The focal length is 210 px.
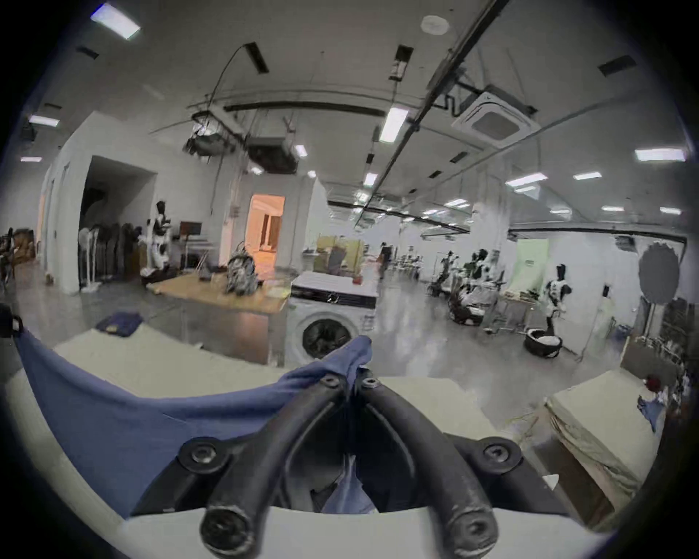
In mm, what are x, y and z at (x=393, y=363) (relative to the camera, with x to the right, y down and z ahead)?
(481, 921, 2137)

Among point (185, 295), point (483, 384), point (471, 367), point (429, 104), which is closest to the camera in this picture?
point (185, 295)

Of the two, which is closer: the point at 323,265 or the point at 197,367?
the point at 197,367

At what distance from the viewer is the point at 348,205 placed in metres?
7.656

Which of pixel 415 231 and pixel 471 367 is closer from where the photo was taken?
pixel 471 367

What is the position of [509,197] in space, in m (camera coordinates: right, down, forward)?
(5.154, -2.659, 5.015)

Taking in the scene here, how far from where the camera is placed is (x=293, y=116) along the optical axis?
16.411 ft

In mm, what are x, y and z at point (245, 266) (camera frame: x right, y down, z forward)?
(-678, -88, 1243)

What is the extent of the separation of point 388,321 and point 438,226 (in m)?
5.257

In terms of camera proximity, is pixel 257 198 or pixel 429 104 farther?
pixel 257 198

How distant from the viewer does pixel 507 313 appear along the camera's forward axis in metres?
4.166

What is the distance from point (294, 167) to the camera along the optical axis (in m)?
5.479

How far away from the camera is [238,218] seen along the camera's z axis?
5.681 m

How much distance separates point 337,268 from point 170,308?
447.8 centimetres

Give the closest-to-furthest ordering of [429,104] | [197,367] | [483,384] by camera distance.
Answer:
[197,367]
[483,384]
[429,104]

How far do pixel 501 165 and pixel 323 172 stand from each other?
6664mm

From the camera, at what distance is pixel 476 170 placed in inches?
211.64

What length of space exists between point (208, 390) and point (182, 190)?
220.88 inches

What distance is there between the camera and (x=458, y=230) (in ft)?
23.021

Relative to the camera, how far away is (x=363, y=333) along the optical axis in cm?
135.6

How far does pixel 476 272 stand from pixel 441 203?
4.958 metres

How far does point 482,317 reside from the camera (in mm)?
3491

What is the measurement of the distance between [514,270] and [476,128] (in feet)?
11.280
